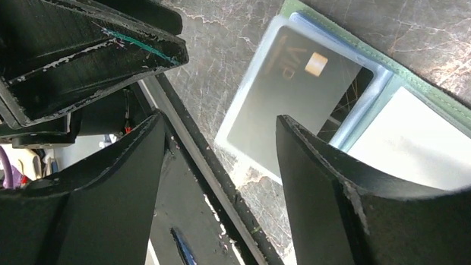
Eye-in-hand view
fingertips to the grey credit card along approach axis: 37 mm
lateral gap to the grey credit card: Right by 48 mm
